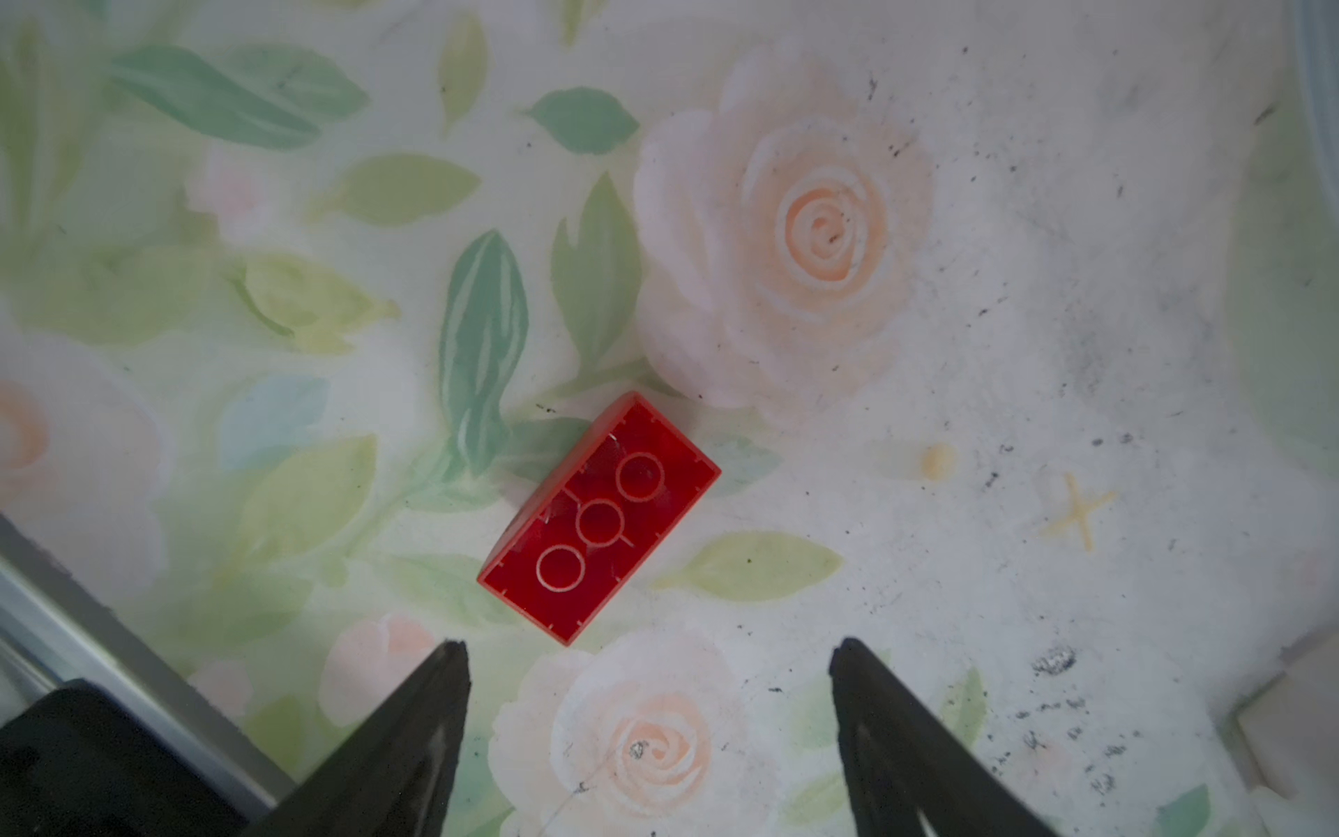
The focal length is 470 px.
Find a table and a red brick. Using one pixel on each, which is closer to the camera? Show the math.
Table: at (978, 363), depth ≈ 15.3 cm
Red brick: at (600, 518), depth ≈ 12.5 cm
Depths: 12.5 < 15.3
Closer to the camera: red brick
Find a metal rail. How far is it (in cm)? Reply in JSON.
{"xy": [109, 630], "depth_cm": 13.7}
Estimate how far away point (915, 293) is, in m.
0.146
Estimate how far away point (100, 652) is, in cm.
13.7
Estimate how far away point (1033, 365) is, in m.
0.156
